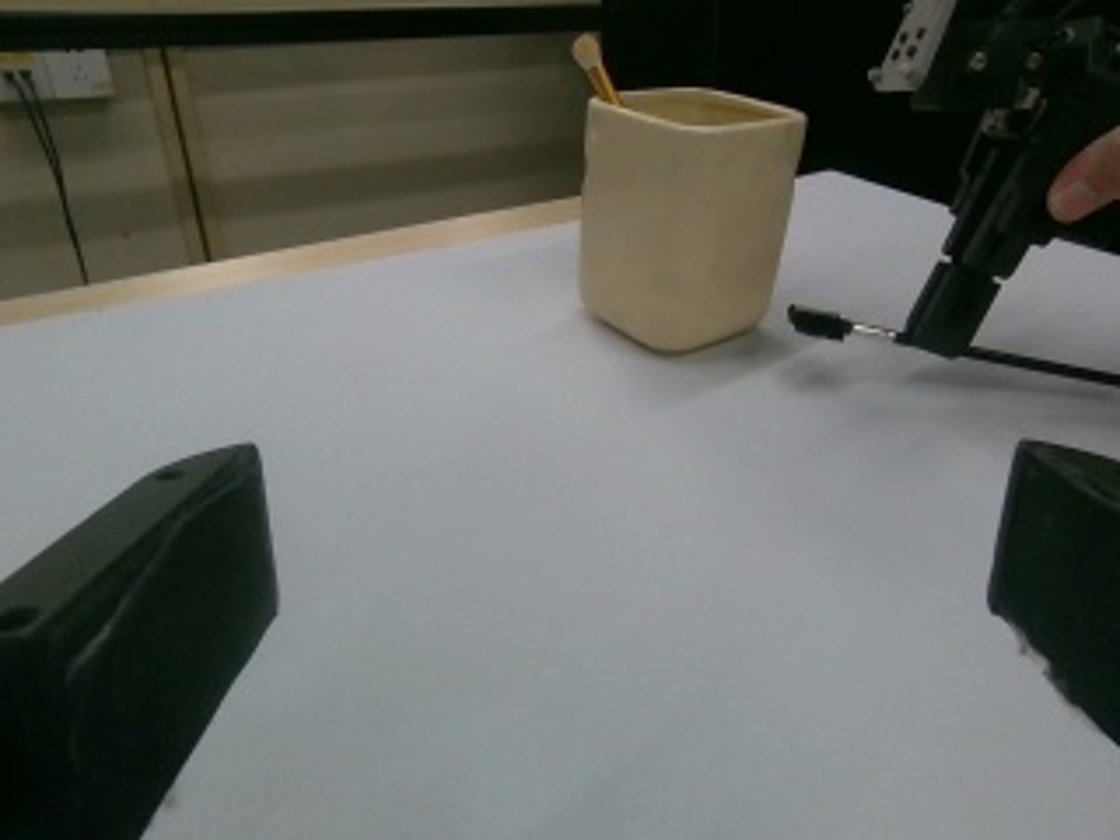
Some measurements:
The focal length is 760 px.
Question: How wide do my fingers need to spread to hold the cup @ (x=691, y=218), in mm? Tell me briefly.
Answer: About 97mm.

